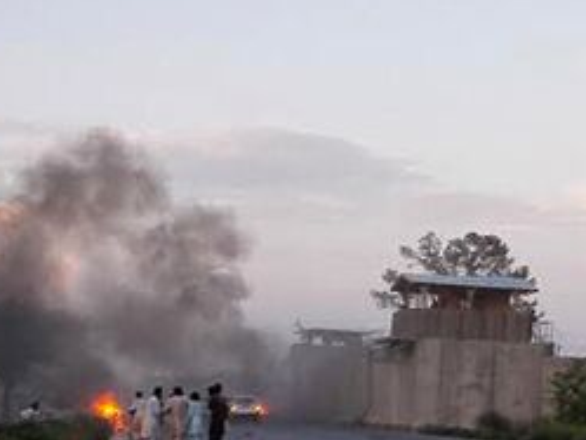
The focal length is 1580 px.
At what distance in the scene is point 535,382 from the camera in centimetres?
6551

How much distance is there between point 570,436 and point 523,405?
57.8 feet

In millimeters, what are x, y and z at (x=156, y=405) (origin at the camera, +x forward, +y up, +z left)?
(39308, -4650, 3404)

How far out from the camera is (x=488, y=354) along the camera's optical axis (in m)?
71.0

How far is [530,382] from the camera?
65.9 meters

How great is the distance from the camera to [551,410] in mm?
60242

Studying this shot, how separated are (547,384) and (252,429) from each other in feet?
39.1

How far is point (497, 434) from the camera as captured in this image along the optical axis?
5887cm

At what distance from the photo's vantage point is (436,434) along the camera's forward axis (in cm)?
6366

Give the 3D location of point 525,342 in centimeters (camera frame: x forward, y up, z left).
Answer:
(7388, -564, -1066)

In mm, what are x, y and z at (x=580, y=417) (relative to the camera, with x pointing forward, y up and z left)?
(51891, -6375, -9206)

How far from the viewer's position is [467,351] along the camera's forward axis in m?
73.1

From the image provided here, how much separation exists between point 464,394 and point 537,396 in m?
7.54

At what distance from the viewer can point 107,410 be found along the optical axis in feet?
218

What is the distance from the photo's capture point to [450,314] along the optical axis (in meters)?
79.9
